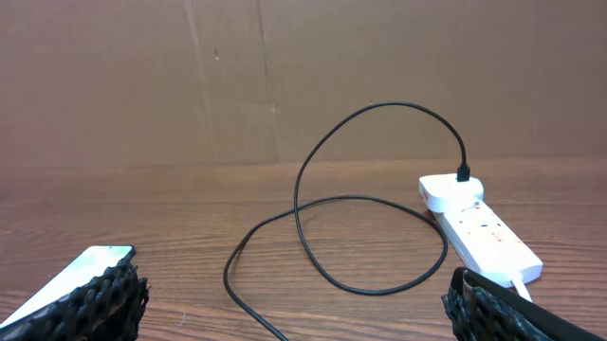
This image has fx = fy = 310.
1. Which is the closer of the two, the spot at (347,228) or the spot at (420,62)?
the spot at (347,228)
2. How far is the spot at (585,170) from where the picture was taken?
19.2 inches
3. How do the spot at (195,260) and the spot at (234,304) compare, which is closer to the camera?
the spot at (234,304)
